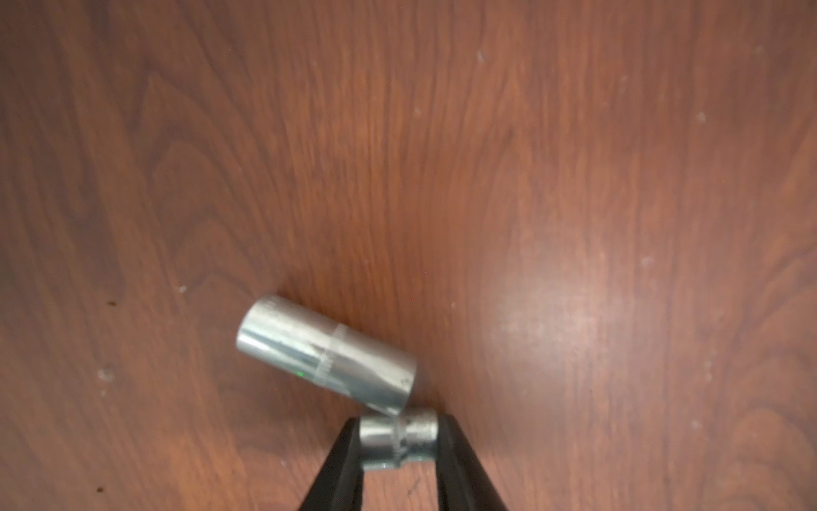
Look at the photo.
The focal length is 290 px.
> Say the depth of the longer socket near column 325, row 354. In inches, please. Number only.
3.0
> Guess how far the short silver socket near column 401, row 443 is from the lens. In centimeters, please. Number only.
8.4
